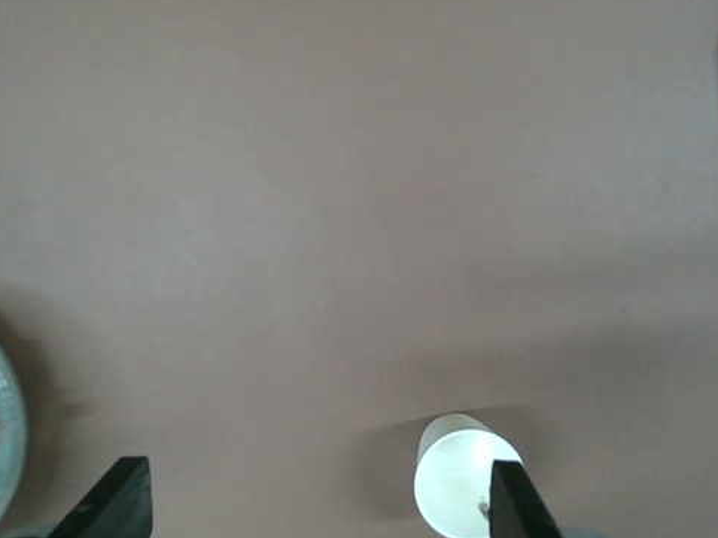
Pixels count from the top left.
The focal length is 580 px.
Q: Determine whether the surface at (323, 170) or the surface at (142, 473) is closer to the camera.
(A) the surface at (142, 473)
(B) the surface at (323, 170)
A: A
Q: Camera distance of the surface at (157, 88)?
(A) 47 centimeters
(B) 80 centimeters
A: A
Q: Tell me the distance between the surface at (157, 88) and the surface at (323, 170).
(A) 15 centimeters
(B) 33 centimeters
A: A
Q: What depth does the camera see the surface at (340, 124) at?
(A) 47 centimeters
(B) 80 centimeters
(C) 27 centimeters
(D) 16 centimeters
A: A
